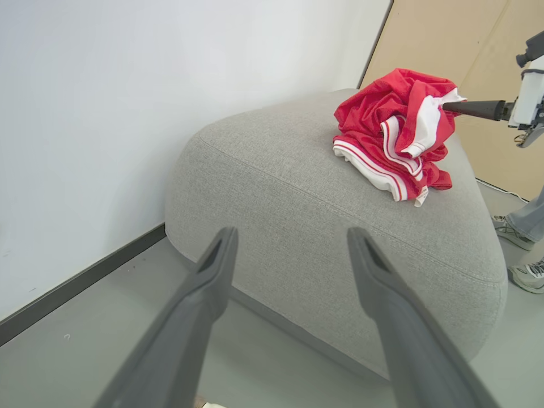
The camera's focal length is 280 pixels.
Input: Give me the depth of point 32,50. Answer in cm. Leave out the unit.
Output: 30.0
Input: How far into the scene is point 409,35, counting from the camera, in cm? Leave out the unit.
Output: 133.7
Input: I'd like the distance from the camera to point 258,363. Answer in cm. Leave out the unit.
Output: 50.2
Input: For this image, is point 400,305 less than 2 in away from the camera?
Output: no
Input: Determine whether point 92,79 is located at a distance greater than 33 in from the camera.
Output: no
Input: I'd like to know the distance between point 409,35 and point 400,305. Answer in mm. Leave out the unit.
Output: 1693
